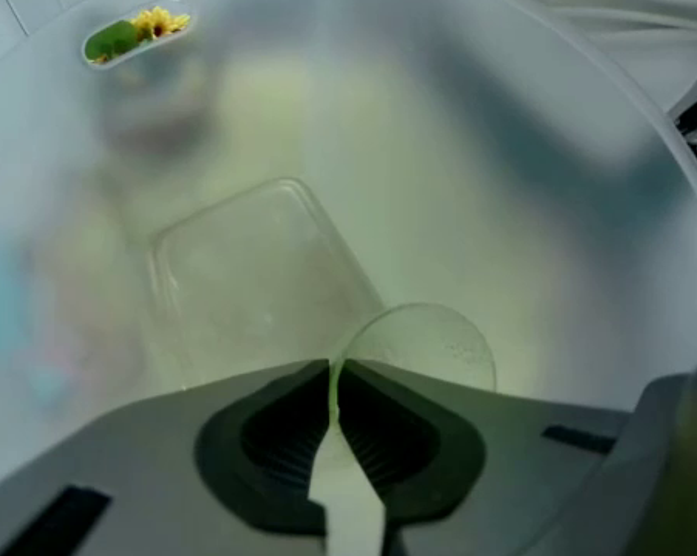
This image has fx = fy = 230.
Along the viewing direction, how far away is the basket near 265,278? Approx. 0.26 meters
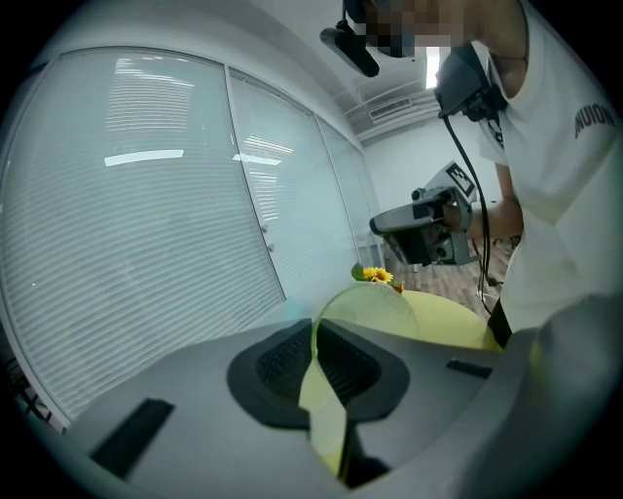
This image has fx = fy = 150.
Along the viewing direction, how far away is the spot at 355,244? Approx. 1.55 meters
